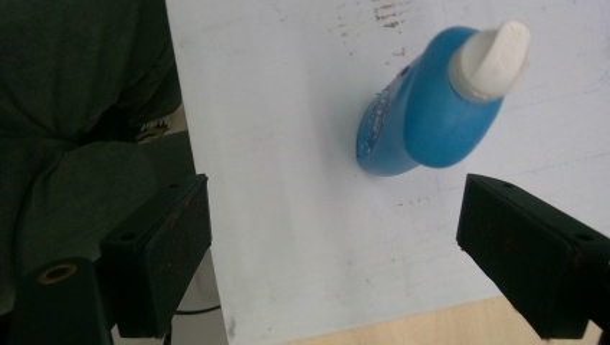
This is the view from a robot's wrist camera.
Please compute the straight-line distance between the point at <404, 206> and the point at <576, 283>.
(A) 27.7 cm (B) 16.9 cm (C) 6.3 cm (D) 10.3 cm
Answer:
(A)
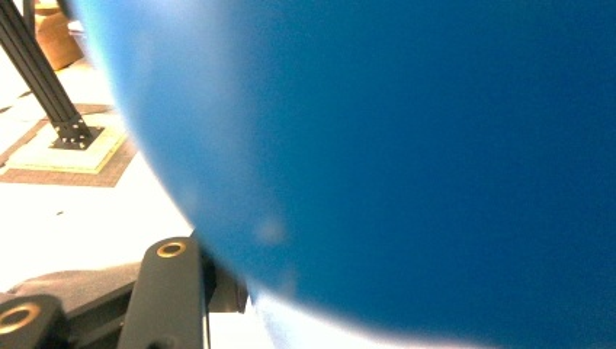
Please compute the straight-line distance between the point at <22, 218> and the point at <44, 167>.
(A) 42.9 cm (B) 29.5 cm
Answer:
(B)
